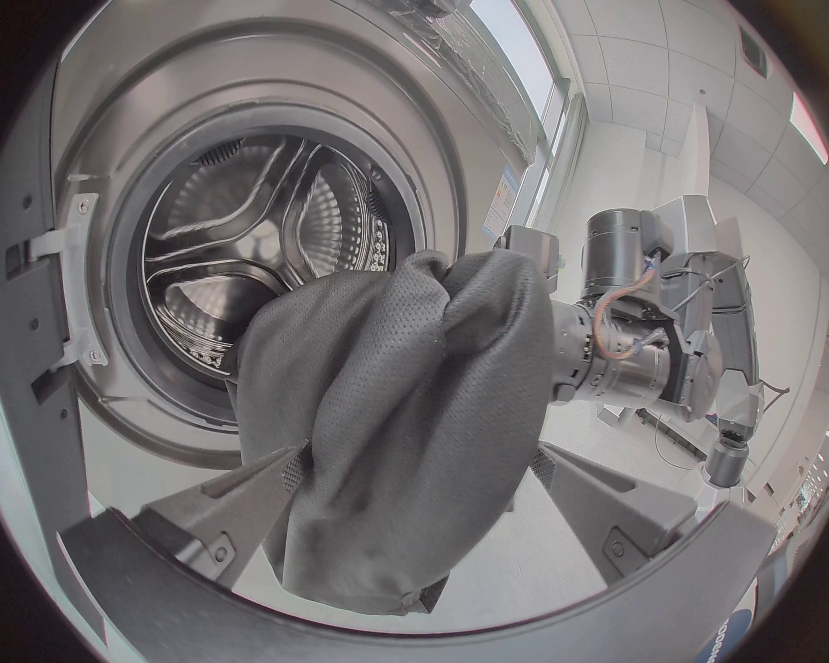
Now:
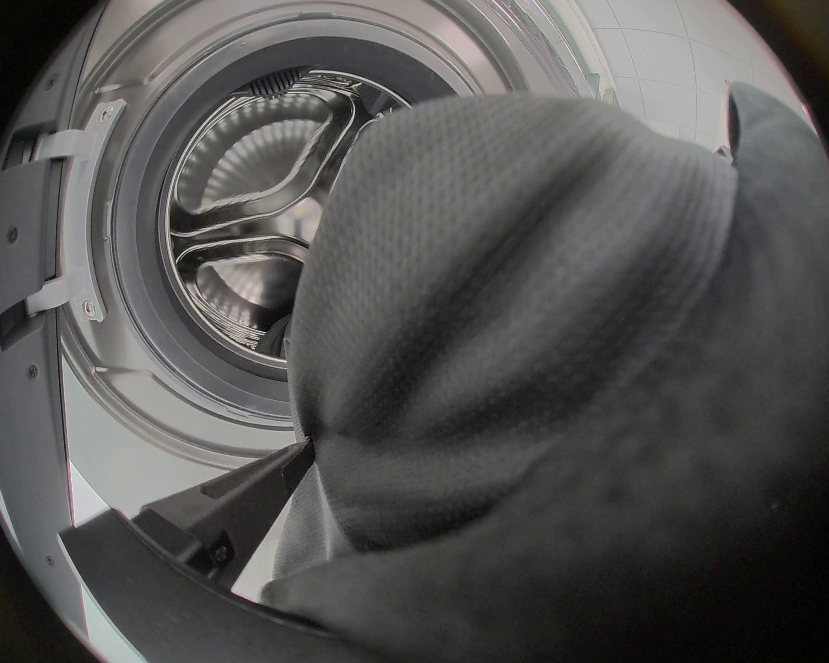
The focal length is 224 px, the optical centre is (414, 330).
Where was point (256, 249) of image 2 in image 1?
[218, 271]
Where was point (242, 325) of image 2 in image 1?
[207, 338]
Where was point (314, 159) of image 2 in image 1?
[267, 185]
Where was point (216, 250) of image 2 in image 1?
[183, 272]
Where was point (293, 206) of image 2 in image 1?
[251, 230]
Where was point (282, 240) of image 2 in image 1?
[241, 262]
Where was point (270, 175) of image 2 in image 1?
[229, 198]
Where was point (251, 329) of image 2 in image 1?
[216, 341]
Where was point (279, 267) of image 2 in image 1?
[239, 284]
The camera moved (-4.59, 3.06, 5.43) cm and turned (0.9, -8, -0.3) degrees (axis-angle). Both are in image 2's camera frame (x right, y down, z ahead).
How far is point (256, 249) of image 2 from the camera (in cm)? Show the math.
In image 1: (218, 271)
Lens distortion: too large to triangulate
Estimated depth ≈ 32.3 cm
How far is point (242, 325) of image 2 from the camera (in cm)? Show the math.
In image 1: (207, 338)
Lens distortion: too large to triangulate
Estimated depth ≈ 37.0 cm
